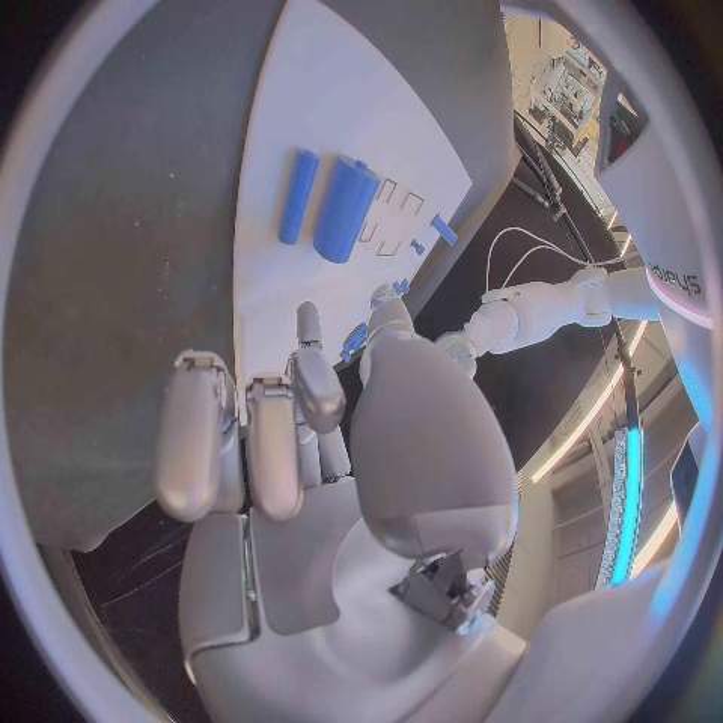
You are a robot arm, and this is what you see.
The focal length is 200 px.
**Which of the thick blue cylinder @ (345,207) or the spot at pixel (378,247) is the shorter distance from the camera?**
The thick blue cylinder @ (345,207).

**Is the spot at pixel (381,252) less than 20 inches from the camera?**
Yes.

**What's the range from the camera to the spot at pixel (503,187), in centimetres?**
Approximately 46.3 centimetres.

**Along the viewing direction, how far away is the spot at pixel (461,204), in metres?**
Approximately 0.326 metres.

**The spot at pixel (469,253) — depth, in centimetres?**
Approximately 65.2 centimetres.

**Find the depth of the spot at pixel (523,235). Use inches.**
Approximately 20.9 inches.

